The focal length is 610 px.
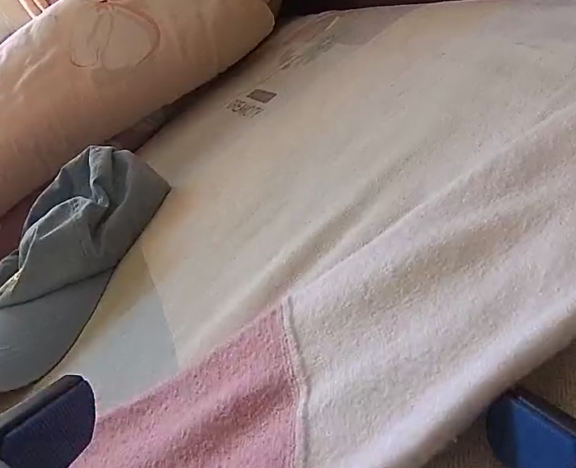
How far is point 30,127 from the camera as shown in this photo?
0.655 metres

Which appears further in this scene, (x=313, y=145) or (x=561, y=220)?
(x=313, y=145)

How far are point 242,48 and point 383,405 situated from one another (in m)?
0.601

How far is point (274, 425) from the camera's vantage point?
0.189 m

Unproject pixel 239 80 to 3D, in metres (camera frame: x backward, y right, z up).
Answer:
(-0.696, -0.056, 0.178)

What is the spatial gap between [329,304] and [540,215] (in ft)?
0.267

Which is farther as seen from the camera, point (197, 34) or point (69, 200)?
point (197, 34)

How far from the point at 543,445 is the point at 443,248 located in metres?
0.109

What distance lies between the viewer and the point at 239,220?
14.30 inches

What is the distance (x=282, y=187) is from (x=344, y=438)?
21.5 cm

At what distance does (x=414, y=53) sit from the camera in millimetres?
405

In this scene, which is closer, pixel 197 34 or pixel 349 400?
pixel 349 400

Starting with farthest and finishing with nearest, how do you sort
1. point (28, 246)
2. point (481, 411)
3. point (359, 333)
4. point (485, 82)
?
point (28, 246) → point (485, 82) → point (359, 333) → point (481, 411)

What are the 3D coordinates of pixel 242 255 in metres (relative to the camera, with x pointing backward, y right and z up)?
(-0.325, -0.024, -0.011)

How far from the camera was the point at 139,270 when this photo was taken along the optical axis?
1.342ft

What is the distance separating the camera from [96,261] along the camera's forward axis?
0.433 metres

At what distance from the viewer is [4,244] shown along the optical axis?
0.707 metres

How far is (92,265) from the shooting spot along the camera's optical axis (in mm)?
433

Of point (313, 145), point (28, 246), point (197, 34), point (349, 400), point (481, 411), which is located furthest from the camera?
point (197, 34)

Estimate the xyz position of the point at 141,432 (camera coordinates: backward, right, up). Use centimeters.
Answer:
(-23.5, -6.0, -8.0)

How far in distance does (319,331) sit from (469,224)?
0.065 m

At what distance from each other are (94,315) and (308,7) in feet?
1.782

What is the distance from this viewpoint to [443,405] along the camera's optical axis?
13.4cm
